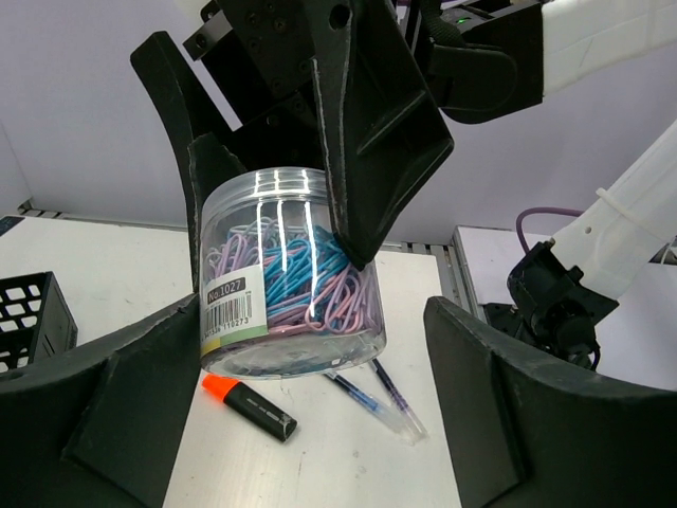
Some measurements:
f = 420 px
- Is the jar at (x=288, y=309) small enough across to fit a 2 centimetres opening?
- Nope
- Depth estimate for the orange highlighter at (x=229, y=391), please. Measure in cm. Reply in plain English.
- The camera sees the orange highlighter at (x=229, y=391) at a depth of 41.2 centimetres.
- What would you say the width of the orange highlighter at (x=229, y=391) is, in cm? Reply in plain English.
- The physical width of the orange highlighter at (x=229, y=391) comes out to 2.3 centimetres.
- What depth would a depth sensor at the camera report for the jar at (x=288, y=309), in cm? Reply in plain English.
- From the lens, the jar at (x=288, y=309) is about 10.9 centimetres away.
